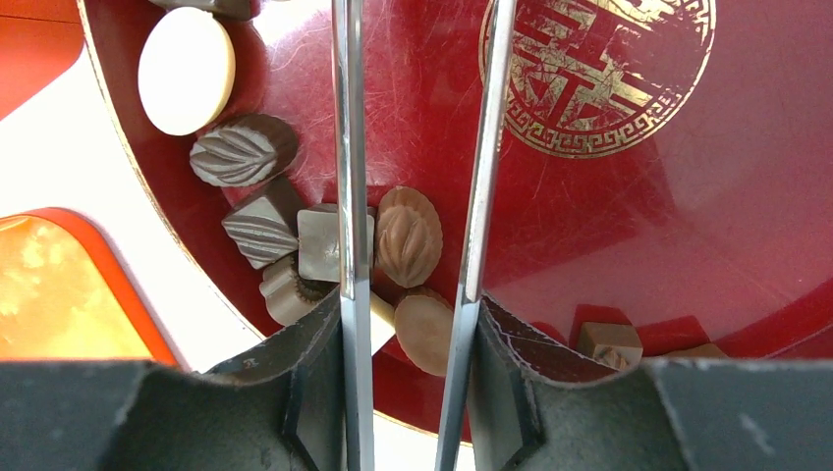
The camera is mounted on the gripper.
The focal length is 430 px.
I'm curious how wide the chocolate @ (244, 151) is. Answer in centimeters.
About 2.2 centimeters.
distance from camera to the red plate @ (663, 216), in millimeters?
About 150 millimeters.
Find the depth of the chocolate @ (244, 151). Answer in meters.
About 0.142 meters.
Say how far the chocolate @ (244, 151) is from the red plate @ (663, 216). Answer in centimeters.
About 14.7 centimeters.
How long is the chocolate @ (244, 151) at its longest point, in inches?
About 1.5 inches.
